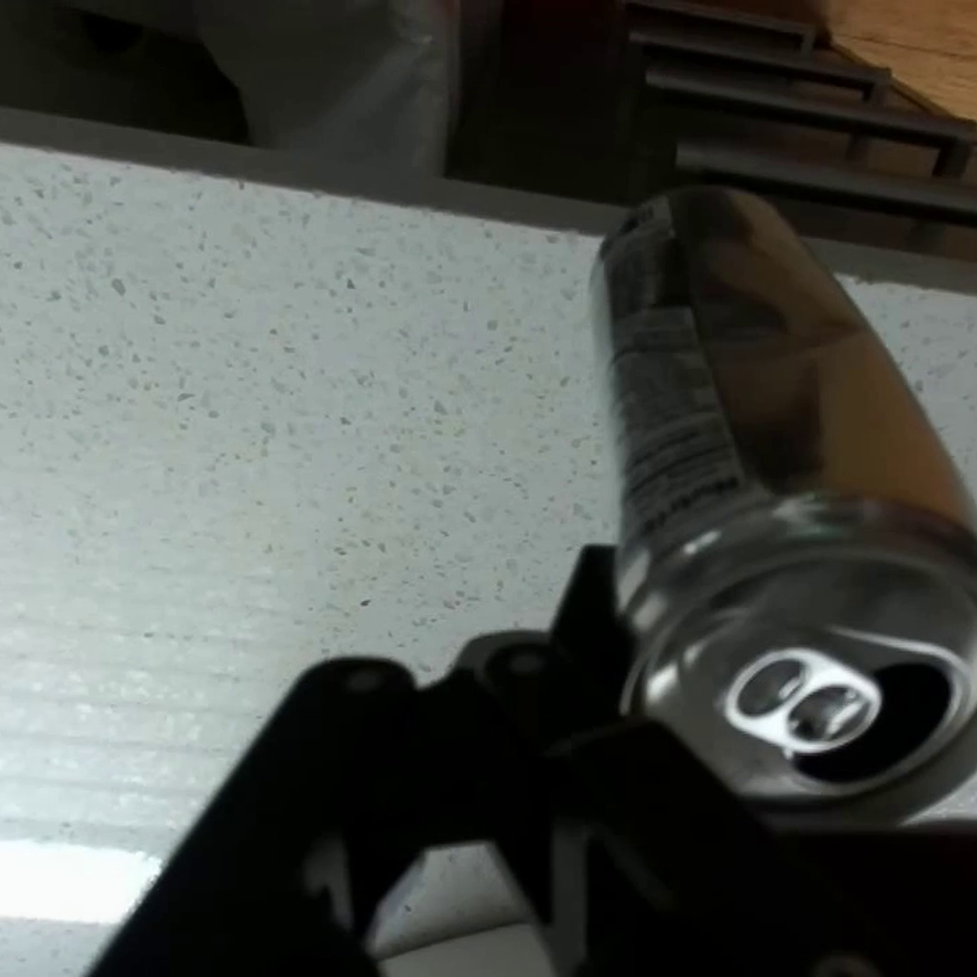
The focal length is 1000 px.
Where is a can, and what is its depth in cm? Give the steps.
Position in the image: (808, 578)
Edge pixels: (620, 517), (965, 492)
Apparent span = √((965 − 620)² + (517 − 492)²) = 346 px
Real span ≈ 5.0 cm
Depth = focal length × real span ÷ apparent span = 1000 × 5.0 ÷ 346 = 14.5 cm
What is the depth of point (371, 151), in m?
0.502
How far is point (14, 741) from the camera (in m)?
0.392
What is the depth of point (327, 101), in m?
0.508
